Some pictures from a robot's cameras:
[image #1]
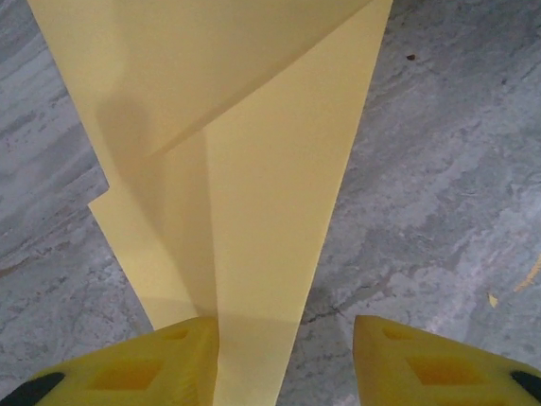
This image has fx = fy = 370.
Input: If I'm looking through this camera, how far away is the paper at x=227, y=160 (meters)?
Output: roughly 0.11 meters
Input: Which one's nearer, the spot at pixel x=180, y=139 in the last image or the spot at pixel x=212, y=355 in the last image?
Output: the spot at pixel x=212, y=355 in the last image
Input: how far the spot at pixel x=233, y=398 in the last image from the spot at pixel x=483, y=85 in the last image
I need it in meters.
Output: roughly 0.12 meters
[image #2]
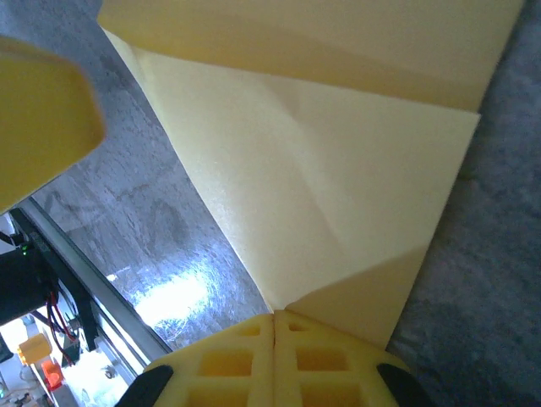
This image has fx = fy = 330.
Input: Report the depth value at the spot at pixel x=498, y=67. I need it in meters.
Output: roughly 0.04 meters
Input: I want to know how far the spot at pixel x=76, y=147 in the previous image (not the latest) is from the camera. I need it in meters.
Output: roughly 0.12 meters
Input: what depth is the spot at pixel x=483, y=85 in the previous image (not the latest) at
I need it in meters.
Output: roughly 0.10 meters
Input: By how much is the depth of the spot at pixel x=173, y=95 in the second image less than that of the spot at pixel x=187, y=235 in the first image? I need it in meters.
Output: 0.02 meters
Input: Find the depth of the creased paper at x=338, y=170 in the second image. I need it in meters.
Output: roughly 0.06 meters
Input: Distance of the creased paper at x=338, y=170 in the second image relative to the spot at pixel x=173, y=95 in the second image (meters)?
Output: roughly 0.05 meters
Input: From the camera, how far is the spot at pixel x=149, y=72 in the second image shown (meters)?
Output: roughly 0.09 meters
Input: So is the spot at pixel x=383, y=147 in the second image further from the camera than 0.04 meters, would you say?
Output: yes
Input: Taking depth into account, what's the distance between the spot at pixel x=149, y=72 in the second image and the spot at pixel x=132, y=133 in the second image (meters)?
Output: roughly 0.03 meters
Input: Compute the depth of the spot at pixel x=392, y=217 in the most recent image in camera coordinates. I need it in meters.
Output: roughly 0.06 meters
